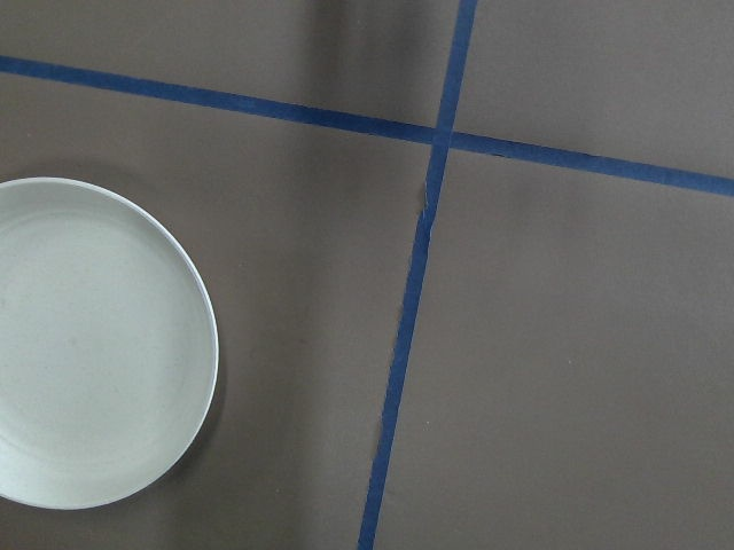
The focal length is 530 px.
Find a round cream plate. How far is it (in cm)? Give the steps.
Pixel: (108, 327)
Edges: (108, 191), (108, 502)
Size in the image = 502 - 191 = 311 px
True size ~ 19.0 cm
Distance from the camera = focal length * true size / size in the image = 530 * 19.0 / 311 = 32.4 cm
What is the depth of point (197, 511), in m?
0.347
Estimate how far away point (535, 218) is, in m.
0.316
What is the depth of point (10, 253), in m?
0.326
